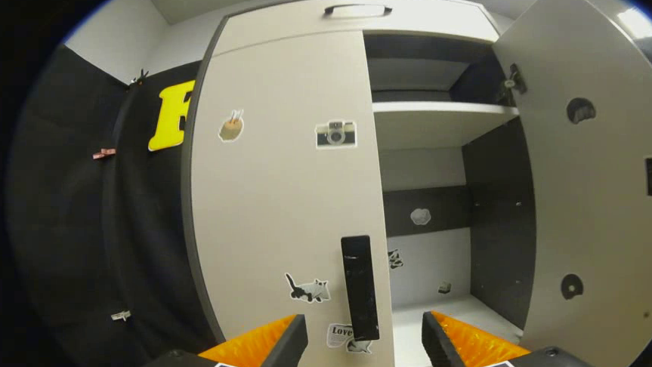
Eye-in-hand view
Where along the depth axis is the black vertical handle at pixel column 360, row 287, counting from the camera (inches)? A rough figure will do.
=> 9 inches
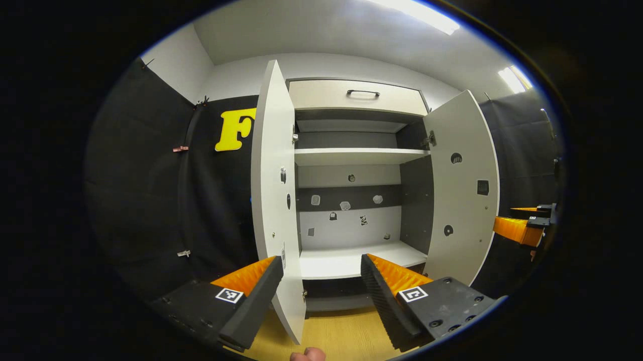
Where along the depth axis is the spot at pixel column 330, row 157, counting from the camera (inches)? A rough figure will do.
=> 5 inches
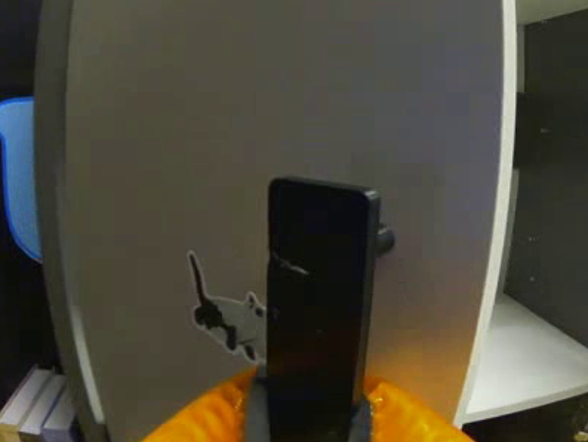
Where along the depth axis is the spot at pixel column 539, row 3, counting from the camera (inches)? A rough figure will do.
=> 4 inches
